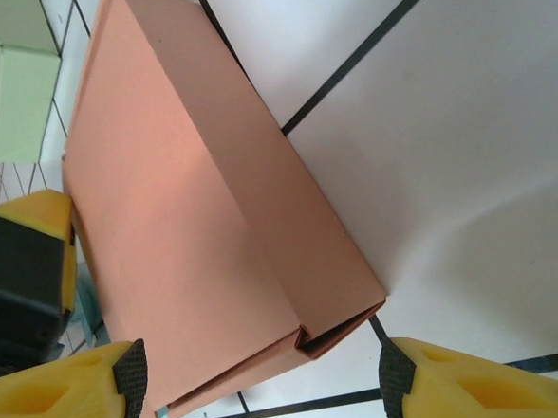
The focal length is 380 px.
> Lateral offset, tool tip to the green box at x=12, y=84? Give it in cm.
left: 20.0
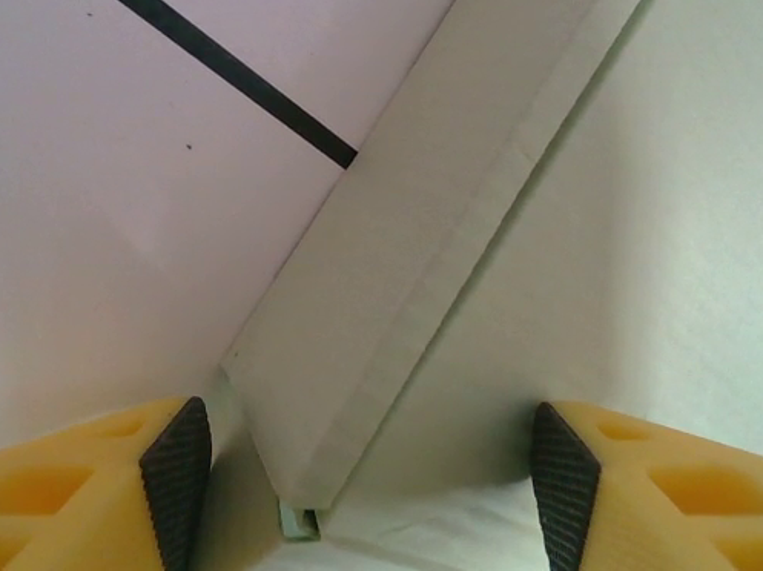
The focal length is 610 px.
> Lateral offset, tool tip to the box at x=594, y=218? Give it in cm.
right: 3.4
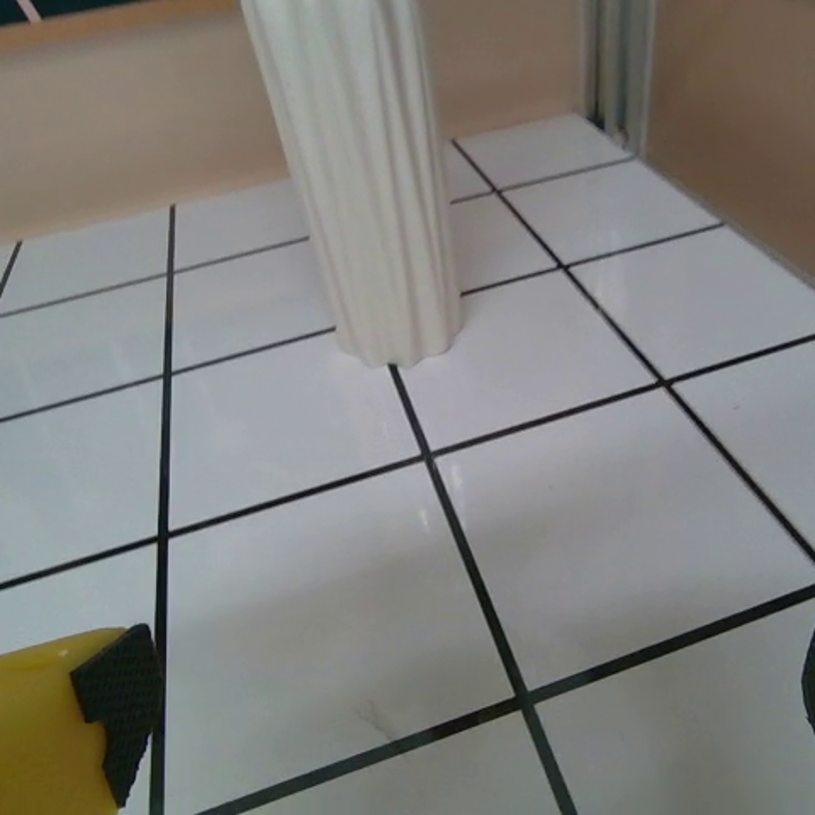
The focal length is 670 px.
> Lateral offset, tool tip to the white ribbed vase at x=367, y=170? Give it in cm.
left: 3.7
